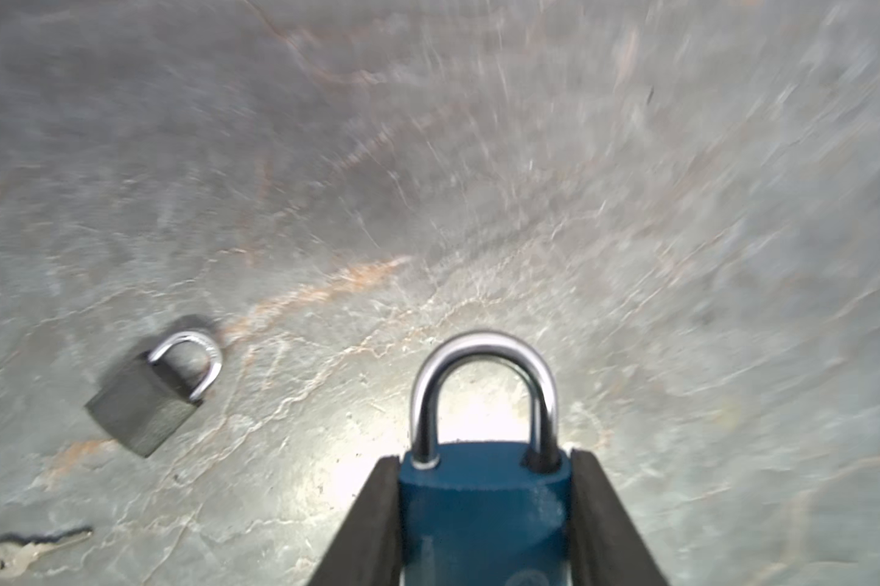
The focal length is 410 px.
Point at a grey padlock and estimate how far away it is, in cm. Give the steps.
Position in the image: (146, 401)
Edge pixels: (133, 359), (190, 415)
Apparent size = √((190 − 133)² + (415 − 359)²) = 80 px
Actual size ≈ 3.1 cm
Depth = focal length × actual size ÷ apparent size = 410 × 3.1 ÷ 80 = 15.9 cm
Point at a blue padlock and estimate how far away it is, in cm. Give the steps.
Position in the image: (487, 492)
Edge pixels: (400, 474), (570, 474)
Apparent size = 570 − 400 = 170 px
Actual size ≈ 3.2 cm
Depth = focal length × actual size ÷ apparent size = 410 × 3.2 ÷ 170 = 7.7 cm
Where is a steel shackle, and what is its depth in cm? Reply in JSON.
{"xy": [474, 346], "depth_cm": 8.3}
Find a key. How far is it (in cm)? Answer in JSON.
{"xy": [8, 558], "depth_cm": 17.5}
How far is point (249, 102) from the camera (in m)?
0.180
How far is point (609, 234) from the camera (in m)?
0.210
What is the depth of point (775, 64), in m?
0.220
